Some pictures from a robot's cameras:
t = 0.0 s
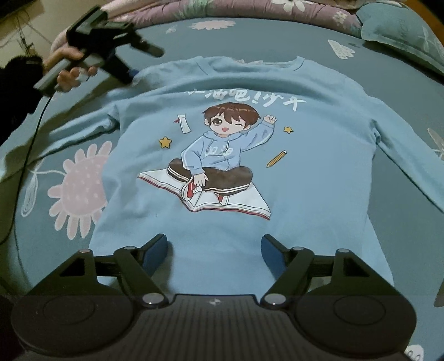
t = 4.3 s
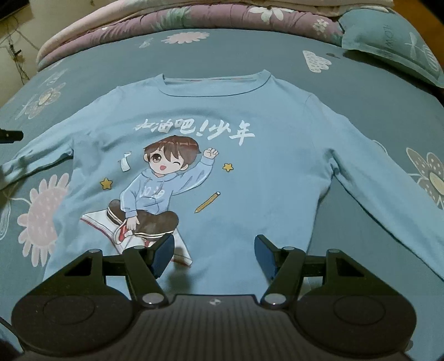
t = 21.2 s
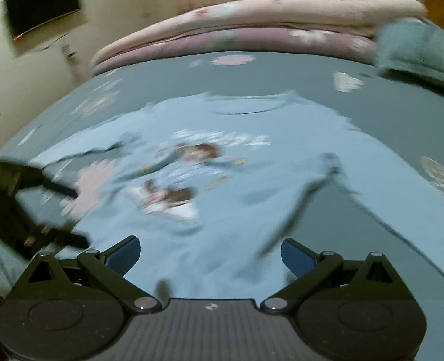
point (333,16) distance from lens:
20.3 in.
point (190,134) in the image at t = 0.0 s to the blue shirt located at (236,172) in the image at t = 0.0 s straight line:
2.9 in.
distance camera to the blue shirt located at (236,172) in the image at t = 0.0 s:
7.5 in.
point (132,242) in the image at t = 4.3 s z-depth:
7.0 in.
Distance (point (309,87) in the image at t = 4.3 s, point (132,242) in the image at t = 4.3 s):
13.8 in.
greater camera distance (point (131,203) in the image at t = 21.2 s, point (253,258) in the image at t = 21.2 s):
Point (131,203) in the image at t = 21.2 s.
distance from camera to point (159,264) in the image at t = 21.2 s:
7.8 in.
